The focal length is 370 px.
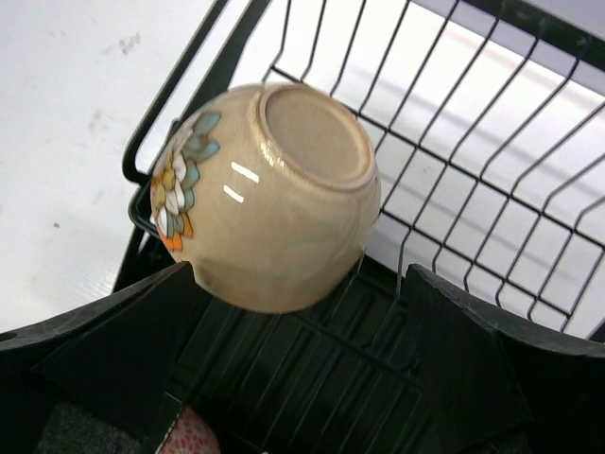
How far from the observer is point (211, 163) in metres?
0.14

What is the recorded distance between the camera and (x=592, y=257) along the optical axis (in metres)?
0.34

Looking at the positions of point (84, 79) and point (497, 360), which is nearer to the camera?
point (497, 360)

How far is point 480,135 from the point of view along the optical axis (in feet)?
1.16

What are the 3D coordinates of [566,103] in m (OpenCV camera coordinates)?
(0.244, -0.116, 0.350)

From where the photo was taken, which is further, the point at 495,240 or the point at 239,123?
the point at 495,240

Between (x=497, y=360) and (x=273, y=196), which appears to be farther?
(x=273, y=196)

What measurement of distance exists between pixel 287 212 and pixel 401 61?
0.930ft

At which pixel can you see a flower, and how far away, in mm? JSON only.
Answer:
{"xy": [178, 194], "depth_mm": 152}

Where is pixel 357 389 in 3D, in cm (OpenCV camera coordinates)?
(4.0, 13.7, 30.9)

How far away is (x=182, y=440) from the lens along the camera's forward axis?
0.23m

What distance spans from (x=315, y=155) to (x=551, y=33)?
158 millimetres

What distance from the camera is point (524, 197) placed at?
1.135ft

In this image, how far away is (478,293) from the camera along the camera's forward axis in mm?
340

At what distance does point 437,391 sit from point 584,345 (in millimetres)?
50

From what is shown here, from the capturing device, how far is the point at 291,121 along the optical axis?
0.15m

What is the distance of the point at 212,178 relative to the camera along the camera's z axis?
144mm

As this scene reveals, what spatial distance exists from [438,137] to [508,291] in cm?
15.7
